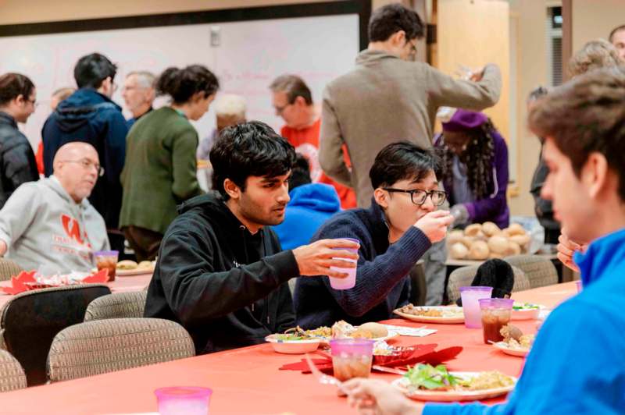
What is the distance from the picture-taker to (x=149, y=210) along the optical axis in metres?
5.18

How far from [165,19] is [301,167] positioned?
135 inches

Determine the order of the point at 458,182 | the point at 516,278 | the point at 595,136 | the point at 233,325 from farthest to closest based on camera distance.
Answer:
1. the point at 458,182
2. the point at 516,278
3. the point at 233,325
4. the point at 595,136

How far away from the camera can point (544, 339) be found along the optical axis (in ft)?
3.45

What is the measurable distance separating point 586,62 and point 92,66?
3.02m

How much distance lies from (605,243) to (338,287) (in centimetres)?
136

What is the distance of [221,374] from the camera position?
6.65 ft

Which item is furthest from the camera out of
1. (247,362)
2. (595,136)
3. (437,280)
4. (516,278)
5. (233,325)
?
(437,280)

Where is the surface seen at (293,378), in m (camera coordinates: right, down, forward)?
(-0.04, 0.36, 1.96)

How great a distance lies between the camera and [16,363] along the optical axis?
6.58ft

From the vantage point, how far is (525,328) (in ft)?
8.66

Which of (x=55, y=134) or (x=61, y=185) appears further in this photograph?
(x=55, y=134)

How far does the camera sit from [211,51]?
737cm

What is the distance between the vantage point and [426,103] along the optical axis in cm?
438

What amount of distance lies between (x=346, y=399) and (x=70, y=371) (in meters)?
0.75

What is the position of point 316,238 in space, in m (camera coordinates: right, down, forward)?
(0.01, 0.10, 2.94)

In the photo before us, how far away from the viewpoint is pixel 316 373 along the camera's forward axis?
1.44 m

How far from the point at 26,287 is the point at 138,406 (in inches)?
77.2

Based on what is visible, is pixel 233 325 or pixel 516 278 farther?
pixel 516 278

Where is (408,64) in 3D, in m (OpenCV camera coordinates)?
(0.44, -0.66, 4.38)

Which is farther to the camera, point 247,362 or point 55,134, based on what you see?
point 55,134

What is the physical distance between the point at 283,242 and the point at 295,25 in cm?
333

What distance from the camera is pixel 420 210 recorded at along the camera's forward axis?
9.91 ft
